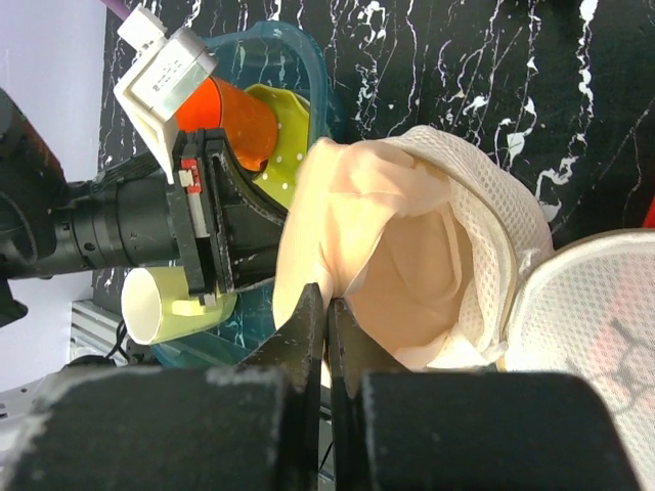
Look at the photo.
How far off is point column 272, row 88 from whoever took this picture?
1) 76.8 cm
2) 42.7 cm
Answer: 2) 42.7 cm
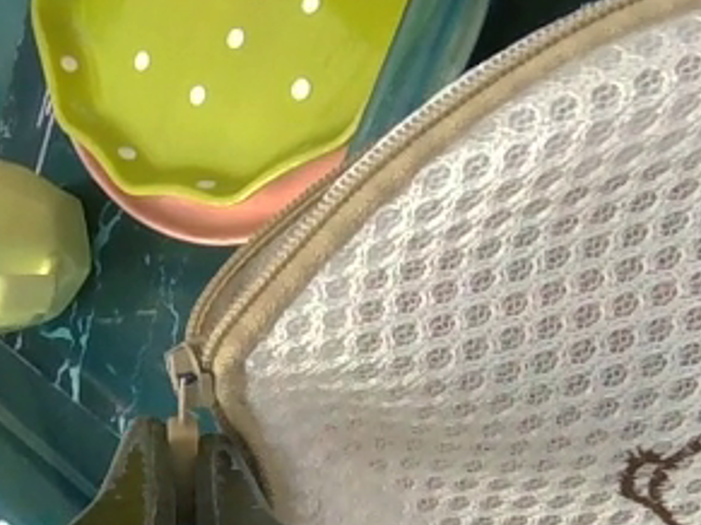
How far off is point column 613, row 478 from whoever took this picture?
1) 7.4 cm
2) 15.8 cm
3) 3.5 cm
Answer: 2) 15.8 cm
